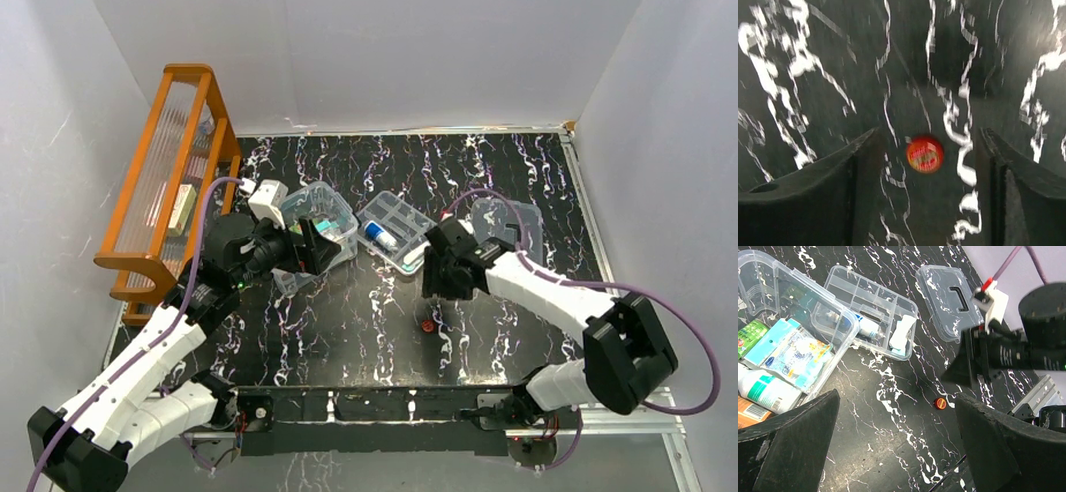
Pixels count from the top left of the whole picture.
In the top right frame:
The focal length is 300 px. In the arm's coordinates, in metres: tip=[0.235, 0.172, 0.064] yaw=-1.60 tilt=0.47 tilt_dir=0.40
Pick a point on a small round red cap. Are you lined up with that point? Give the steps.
Small round red cap: pixel (924, 153)
Going straight down, the gripper lands at: (946, 90)
Error right in the image: about -0.014 m
Error up in the image: about -0.046 m
Image right, in the arm's axes = (cos(yaw), sin(yaw)) = (cos(-1.60), sin(-1.60)) = (-0.029, -1.000)
Image up, in the arm's axes = (-sin(yaw), cos(yaw)) = (1.000, -0.029)
Move = error right * image right + error up * image up = -0.014 * (-0.029, -1.000) + (-0.046) * (1.000, -0.029) = (-0.046, 0.015) m
Target = tip + move = (0.235, 0.172) + (-0.046, 0.015) = (0.189, 0.187) m
Length of the move = sqrt((-0.046)^2 + 0.015^2) = 0.048 m
Lined up (within 0.02 m)? 0.048 >= 0.02, so no
